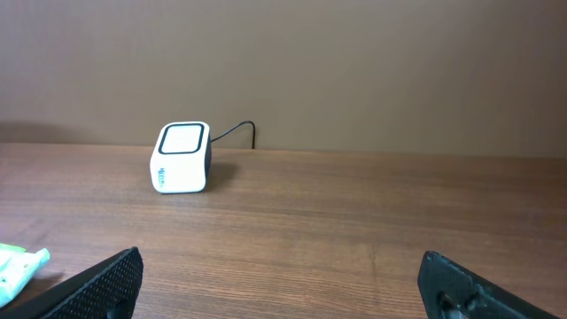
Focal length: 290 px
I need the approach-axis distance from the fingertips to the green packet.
About 17.5 centimeters.
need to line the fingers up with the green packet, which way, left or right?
Left.
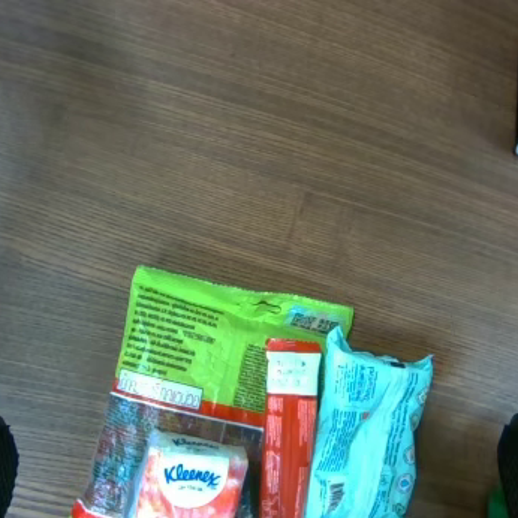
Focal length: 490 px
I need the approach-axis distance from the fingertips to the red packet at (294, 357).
About 16.6 centimeters.
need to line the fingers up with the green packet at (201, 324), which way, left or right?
Left.
